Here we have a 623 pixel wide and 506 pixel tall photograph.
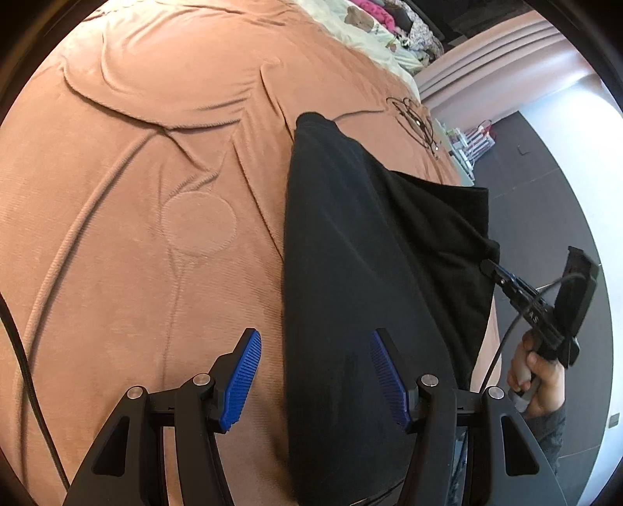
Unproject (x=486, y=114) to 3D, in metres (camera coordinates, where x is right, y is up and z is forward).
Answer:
(1.256, 1.117, 1.102)

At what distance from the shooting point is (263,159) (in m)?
0.205

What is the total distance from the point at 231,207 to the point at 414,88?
100.3cm

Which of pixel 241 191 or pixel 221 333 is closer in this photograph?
pixel 221 333

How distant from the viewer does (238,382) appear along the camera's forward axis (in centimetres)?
7.8

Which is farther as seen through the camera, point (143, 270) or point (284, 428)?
point (284, 428)

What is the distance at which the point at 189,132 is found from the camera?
0.163 meters

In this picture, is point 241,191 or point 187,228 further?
point 241,191

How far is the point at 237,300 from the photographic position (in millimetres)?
154

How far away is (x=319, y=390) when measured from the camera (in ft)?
0.438

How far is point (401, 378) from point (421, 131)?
2.614ft

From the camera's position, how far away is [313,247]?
0.562ft

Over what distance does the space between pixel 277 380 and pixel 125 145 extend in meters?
0.212

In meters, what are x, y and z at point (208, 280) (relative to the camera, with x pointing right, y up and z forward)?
(-0.068, -0.008, 0.145)

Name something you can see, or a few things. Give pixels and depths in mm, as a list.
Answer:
- brown bedspread (117,234): 112 mm
- black garment (350,273): 174 mm

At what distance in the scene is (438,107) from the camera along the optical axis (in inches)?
47.36

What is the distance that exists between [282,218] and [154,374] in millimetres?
152

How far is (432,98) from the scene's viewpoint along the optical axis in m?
1.152
